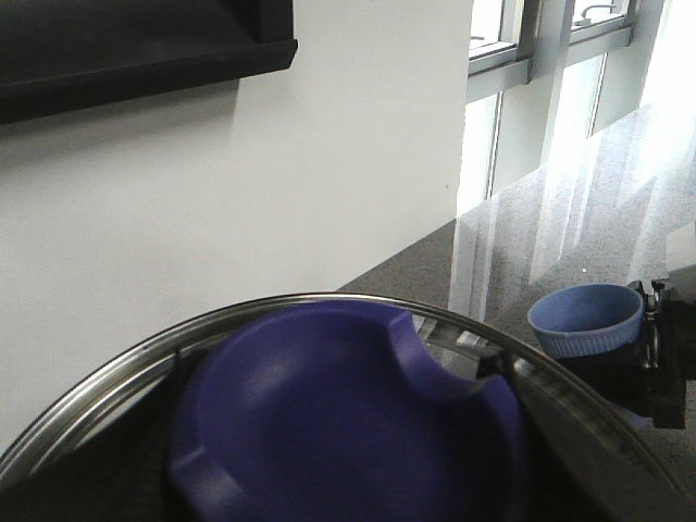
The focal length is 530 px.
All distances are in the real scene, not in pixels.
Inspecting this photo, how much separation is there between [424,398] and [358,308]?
0.026 metres

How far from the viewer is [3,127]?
0.346 metres

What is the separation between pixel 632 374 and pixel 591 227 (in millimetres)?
511

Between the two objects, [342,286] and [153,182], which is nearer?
[153,182]

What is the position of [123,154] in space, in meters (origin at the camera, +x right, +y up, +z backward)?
(-0.173, 0.065, -0.414)

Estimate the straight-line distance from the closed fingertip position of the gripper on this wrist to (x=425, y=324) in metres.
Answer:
0.076

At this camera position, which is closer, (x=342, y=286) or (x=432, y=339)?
(x=432, y=339)

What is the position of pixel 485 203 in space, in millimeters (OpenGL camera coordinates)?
(237, 62, -932)

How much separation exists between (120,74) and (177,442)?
0.304 m

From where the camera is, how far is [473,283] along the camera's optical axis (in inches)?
28.21

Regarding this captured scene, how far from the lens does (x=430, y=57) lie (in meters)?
0.676

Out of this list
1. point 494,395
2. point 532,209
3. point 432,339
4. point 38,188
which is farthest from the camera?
point 532,209

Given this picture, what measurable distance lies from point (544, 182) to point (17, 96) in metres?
0.908

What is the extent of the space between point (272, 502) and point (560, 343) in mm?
392

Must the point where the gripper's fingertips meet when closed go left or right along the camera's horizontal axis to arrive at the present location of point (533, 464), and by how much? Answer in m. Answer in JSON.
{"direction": "right", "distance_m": 0.030}

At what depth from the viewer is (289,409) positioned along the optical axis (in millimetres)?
101

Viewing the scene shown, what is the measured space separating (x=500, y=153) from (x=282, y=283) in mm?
1480

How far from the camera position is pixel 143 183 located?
0.433 meters

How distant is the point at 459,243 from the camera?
811 millimetres

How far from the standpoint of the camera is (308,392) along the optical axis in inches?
4.15

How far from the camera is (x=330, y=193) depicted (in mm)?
617

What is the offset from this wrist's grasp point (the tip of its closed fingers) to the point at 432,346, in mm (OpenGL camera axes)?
(29, -4, -67)

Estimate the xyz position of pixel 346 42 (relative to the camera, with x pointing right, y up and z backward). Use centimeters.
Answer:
(-0.3, 20.2, -55.4)

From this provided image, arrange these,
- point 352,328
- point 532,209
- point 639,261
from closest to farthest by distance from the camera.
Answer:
point 352,328 < point 639,261 < point 532,209

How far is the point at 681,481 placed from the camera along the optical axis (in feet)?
1.464

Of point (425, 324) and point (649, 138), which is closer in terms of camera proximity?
point (425, 324)

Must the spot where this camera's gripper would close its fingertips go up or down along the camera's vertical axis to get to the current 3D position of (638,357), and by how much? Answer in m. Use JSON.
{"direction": "down", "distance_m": 0.053}
